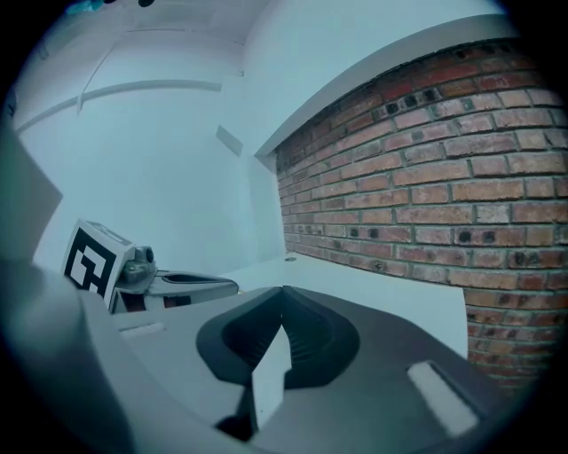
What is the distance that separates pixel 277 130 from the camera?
559 mm

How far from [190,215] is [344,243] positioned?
2.698ft

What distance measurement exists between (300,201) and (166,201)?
761 mm

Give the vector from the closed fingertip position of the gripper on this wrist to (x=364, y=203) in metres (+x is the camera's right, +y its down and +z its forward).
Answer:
(0.287, -0.130, 0.324)

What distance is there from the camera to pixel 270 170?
2.746ft

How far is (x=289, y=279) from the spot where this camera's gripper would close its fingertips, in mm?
414

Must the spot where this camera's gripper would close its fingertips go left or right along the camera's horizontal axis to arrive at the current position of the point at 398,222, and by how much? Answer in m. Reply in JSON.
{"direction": "right", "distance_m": 0.358}

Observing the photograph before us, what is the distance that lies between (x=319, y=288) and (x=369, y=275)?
19.2 centimetres

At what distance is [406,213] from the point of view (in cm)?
31.9

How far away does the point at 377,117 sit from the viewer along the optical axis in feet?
1.05

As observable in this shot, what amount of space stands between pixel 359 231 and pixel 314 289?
263mm

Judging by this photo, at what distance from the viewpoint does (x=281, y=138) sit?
2.102 ft

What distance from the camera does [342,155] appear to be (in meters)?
0.47

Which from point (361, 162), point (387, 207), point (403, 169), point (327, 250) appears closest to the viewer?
point (403, 169)

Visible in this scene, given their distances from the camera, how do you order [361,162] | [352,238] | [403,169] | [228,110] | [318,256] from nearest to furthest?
1. [403,169]
2. [361,162]
3. [352,238]
4. [318,256]
5. [228,110]

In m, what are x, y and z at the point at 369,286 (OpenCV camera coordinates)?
(0.262, 0.191, 0.354)

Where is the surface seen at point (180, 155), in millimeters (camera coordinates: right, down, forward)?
(-634, -425, 641)

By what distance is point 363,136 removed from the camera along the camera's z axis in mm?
380

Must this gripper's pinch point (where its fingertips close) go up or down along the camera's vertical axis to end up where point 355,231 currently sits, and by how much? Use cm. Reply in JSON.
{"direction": "up", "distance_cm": 2.8}

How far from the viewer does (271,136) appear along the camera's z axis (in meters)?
0.60

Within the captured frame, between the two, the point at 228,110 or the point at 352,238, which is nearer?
the point at 352,238

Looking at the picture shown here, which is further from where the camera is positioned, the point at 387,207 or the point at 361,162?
the point at 361,162

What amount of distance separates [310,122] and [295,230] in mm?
581

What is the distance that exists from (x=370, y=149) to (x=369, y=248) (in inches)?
13.64

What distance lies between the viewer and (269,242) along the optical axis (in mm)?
839

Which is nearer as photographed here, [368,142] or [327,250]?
[368,142]

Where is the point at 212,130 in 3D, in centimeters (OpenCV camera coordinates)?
(-49.1, -64.4, 73.5)
